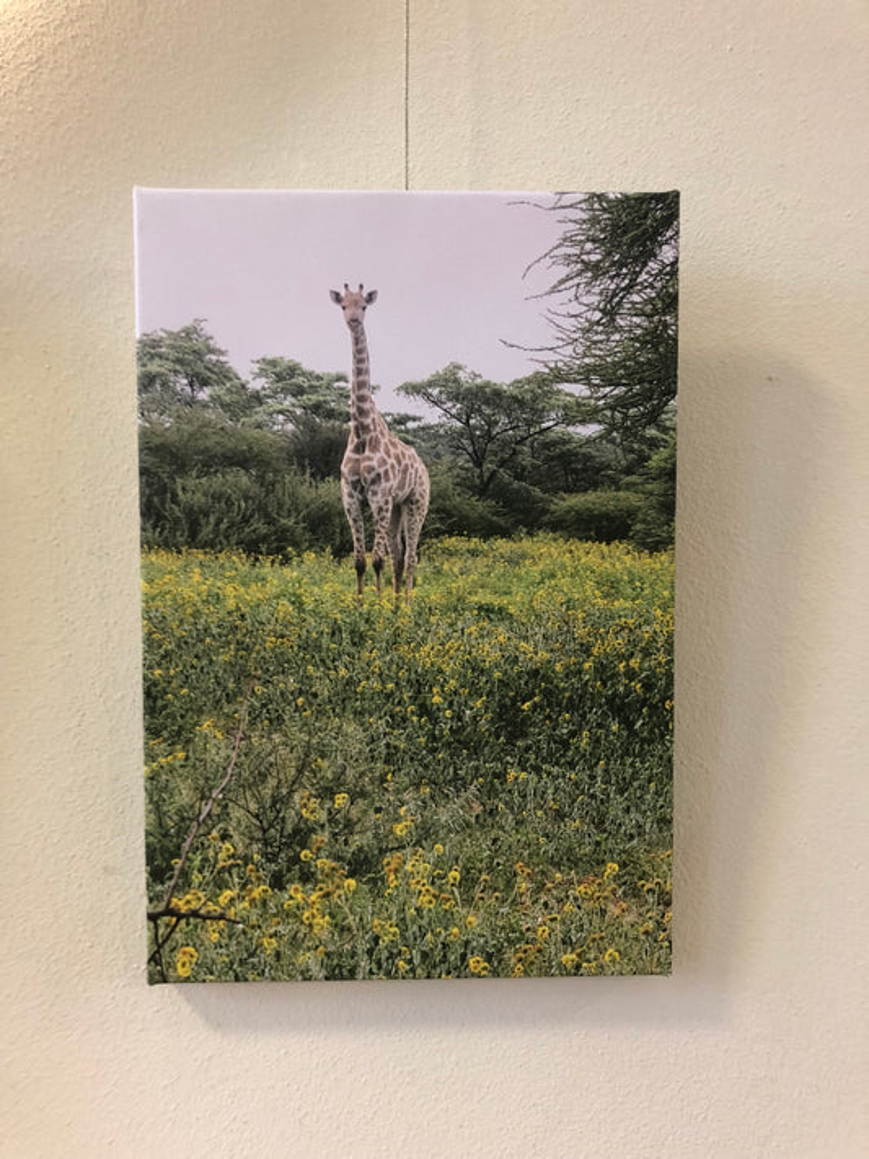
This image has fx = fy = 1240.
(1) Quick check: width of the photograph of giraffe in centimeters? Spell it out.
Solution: thirty-nine centimetres
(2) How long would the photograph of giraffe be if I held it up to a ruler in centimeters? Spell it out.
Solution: fifty-eight centimetres
